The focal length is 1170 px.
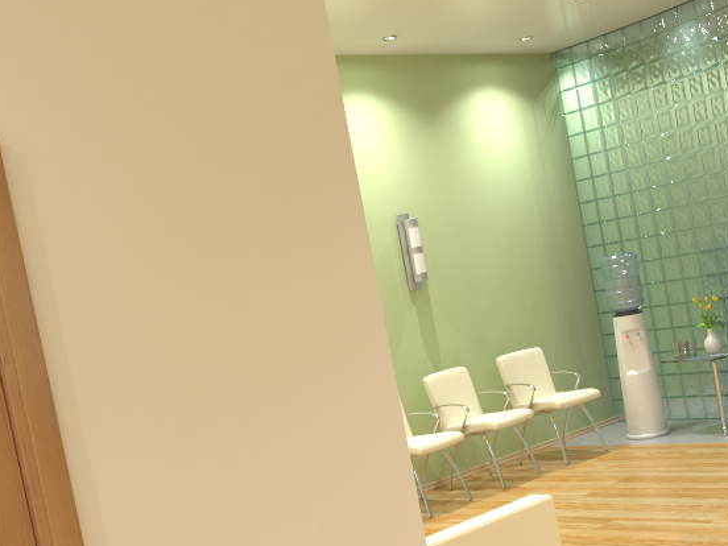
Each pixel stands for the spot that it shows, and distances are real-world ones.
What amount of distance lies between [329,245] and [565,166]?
7.47 m

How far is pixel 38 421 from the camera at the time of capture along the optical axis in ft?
8.58

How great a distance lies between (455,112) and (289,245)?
21.7 feet

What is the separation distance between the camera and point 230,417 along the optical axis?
9.71ft

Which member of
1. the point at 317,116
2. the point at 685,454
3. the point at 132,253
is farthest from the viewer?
the point at 685,454

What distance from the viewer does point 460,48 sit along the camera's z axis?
31.0 ft

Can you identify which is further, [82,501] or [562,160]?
[562,160]

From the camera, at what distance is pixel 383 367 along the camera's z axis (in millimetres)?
3311

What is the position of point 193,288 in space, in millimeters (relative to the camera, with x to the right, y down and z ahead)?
(-424, 40, 2942)

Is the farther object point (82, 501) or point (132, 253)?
point (132, 253)

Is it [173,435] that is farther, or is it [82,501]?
[173,435]

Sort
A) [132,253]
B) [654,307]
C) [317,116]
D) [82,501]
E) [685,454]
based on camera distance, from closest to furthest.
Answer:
[82,501] < [132,253] < [317,116] < [685,454] < [654,307]

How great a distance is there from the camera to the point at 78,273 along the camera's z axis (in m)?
2.75

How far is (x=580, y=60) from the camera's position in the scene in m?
10.3

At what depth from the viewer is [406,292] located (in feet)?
29.5

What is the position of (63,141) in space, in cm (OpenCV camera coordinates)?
(-69, -30, 277)

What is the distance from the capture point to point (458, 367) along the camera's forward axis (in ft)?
29.8

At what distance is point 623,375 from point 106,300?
7.19 m

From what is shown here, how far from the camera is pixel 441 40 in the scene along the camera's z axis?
899 cm

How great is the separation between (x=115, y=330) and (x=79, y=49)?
26.2 inches

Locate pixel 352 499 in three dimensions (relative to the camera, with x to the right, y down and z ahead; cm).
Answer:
(-3, 62, 318)

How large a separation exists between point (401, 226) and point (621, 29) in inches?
104

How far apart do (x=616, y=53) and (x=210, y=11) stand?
7.41m
